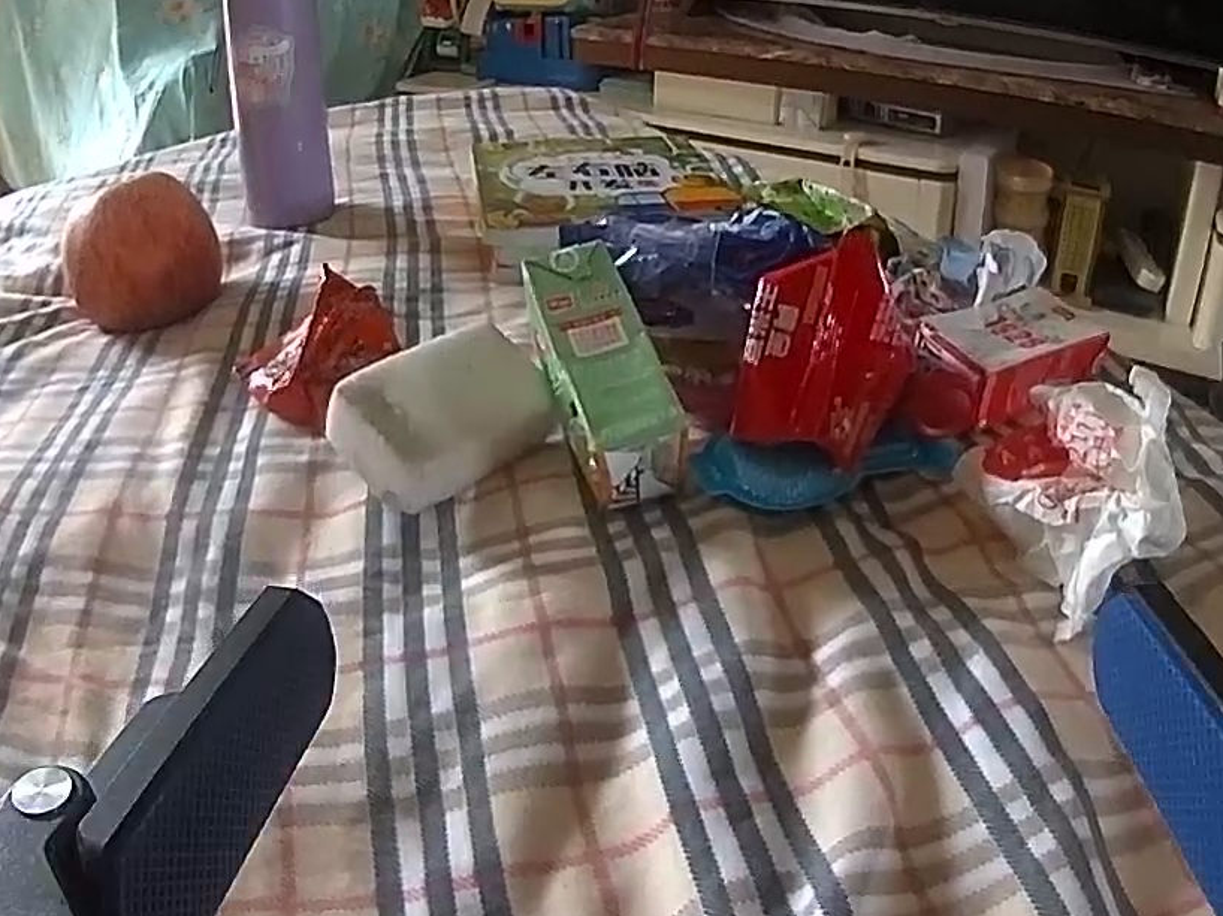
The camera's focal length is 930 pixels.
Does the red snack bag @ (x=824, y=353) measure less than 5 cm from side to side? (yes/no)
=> no
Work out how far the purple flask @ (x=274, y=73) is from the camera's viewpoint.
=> 52.4 cm
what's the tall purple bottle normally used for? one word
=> drinking
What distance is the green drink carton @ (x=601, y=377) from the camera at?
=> 31.3 cm
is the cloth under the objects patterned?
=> yes, it's plaid
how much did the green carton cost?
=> can't tell from the photo
